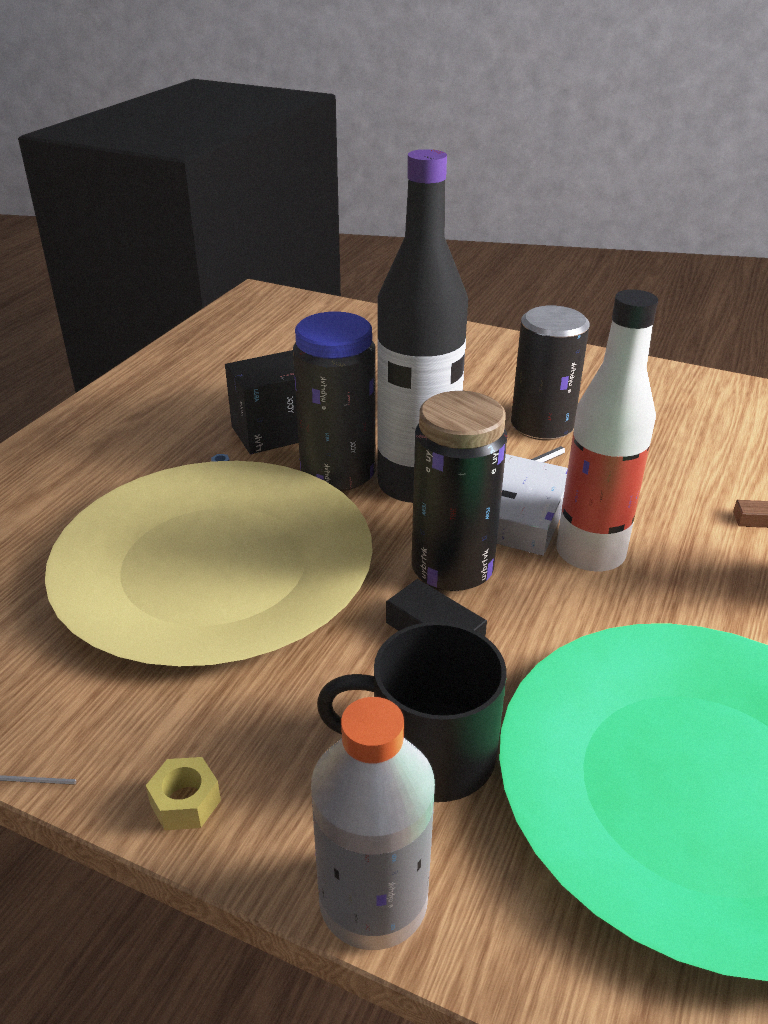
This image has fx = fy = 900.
Question: From the camera's point of view, is the can at column 549, row 371 more than 1600 mm away?
Answer: No.

Question: Any idea how far the plate at column 208, row 563 is from the nut at column 187, row 807? (in millimetres)
Answer: Around 253 mm.

Question: What depth does the camera see pixel column 383, row 144 at? (in millimetres)
Answer: Around 3542 mm.

Question: From this vantage point, how far off is the plate at column 208, row 563? (in millimetres)
Answer: Around 759 mm.

Question: Need to know the nearer one: the jar at column 336, row 398 or the nut at column 187, row 807.
Answer: The nut.

Question: i need the depth for pixel column 688, row 41
(in millimetres)
Answer: Around 3180 mm.

Question: Using depth, how far is the can at column 549, row 371 from the jar at column 336, row 398? (in millimetres)
Answer: Around 224 mm.

